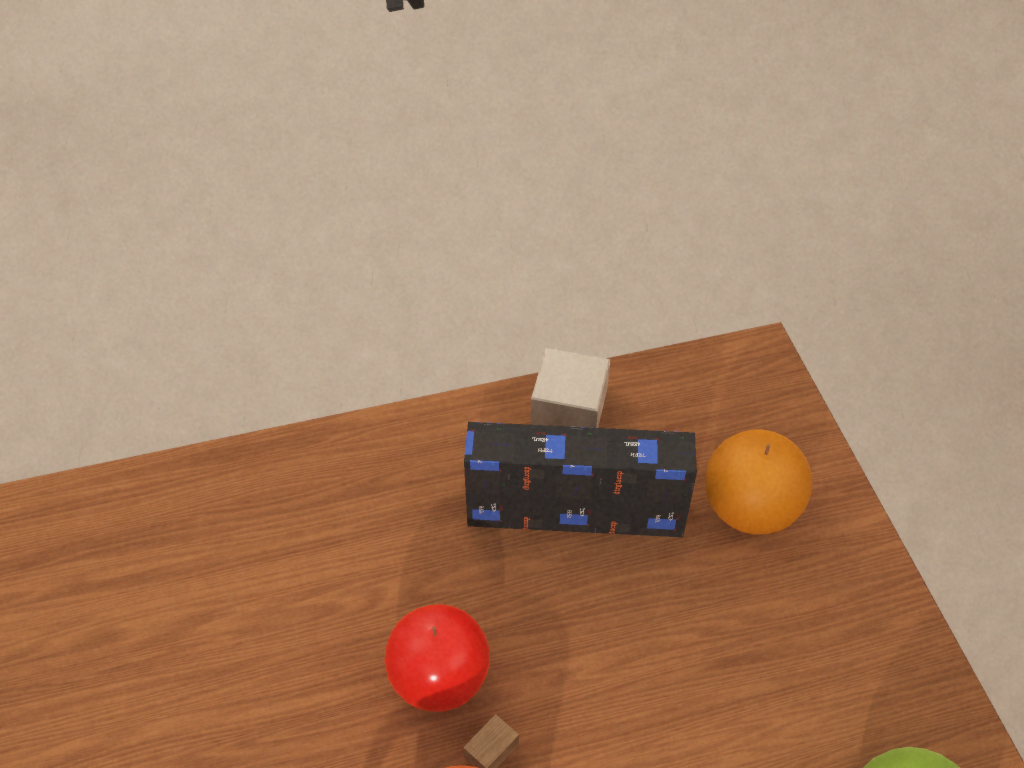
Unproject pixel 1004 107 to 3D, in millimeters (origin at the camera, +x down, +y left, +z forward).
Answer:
(-547, -974, 2347)

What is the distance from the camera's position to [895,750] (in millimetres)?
759

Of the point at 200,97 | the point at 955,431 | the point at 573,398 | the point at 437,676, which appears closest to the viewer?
the point at 437,676

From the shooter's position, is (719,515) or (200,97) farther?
(200,97)

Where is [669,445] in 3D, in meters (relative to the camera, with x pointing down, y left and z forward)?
(0.045, -0.116, 0.870)

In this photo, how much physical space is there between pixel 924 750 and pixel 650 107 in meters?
1.774

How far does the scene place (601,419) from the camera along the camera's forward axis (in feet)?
3.274

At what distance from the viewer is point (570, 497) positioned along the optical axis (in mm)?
890

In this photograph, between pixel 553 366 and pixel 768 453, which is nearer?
pixel 768 453

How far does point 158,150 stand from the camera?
2265mm

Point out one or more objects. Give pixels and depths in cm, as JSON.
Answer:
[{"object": "box", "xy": [579, 479], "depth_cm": 87.1}]

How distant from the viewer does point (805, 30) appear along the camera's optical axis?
250.9 centimetres

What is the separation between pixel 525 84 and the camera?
239.3cm

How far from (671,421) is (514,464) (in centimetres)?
19.1

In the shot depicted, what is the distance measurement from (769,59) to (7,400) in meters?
1.604

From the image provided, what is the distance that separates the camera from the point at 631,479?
867 millimetres

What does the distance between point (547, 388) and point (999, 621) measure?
3.233 ft

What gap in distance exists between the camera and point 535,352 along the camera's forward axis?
1.946m
